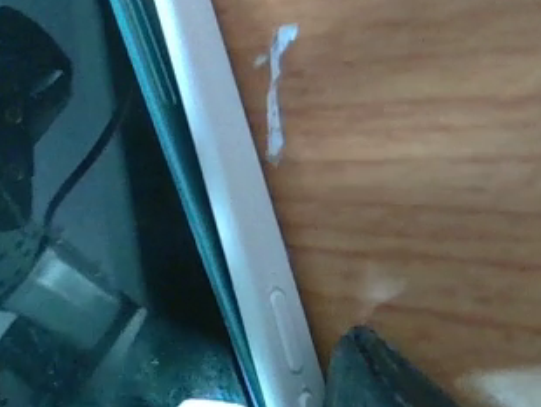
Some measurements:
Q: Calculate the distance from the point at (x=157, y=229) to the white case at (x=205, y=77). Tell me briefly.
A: The distance of the point at (x=157, y=229) from the white case at (x=205, y=77) is about 0.9 inches.
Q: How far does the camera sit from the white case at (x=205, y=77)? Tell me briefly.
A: In this image, the depth of the white case at (x=205, y=77) is roughly 3.8 inches.
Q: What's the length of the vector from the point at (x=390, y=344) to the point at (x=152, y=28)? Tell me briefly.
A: Measured in 3D, the distance from the point at (x=390, y=344) to the point at (x=152, y=28) is 2.1 inches.
